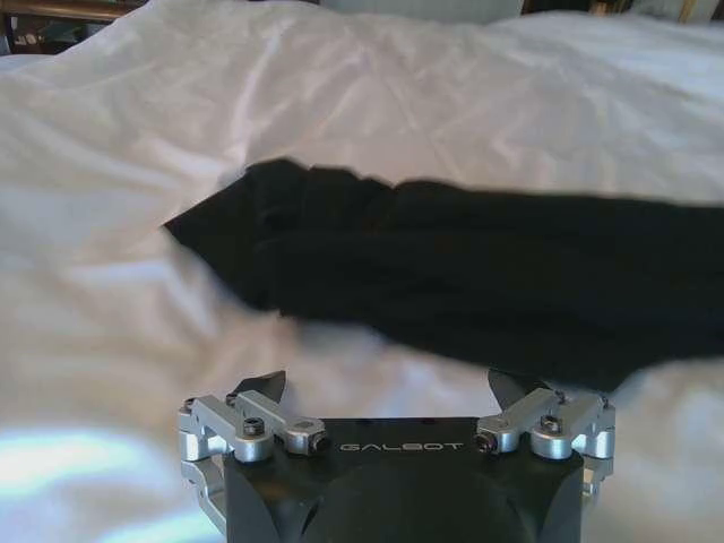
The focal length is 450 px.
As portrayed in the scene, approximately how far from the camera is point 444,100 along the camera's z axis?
633 millimetres

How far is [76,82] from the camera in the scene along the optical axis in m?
0.50

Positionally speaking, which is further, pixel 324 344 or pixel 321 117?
pixel 321 117

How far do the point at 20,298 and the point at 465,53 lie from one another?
0.97 metres

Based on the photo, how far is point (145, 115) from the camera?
1.557 feet

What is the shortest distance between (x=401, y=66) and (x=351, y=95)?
25.2cm

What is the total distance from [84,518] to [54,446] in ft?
0.11

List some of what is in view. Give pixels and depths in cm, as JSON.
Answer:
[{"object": "shirt", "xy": [453, 273], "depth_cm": 26.1}]

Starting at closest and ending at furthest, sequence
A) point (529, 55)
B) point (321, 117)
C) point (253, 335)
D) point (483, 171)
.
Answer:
point (253, 335) → point (483, 171) → point (321, 117) → point (529, 55)

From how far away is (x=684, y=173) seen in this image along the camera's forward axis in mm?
534

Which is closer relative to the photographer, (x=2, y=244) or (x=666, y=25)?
(x=2, y=244)

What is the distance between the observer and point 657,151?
60.4cm

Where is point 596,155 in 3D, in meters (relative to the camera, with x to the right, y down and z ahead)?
(0.280, -0.147, 0.534)

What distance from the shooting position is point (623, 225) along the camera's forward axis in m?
0.31

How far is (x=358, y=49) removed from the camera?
84.6cm

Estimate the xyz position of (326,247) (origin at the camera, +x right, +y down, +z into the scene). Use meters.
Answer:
(-0.022, -0.018, 0.260)

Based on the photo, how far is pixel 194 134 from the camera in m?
0.46

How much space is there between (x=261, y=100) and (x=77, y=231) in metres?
0.33
